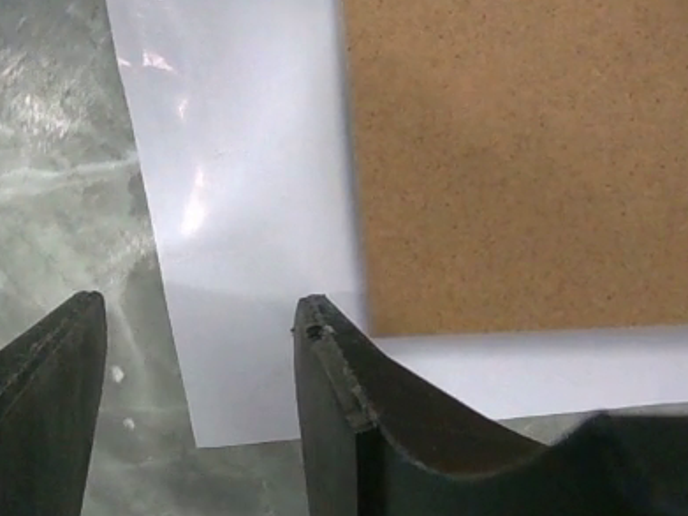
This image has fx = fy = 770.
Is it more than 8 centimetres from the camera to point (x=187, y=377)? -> yes
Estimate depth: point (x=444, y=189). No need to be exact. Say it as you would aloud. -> fourteen centimetres
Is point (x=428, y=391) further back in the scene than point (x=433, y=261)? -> no
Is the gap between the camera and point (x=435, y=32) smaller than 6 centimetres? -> no
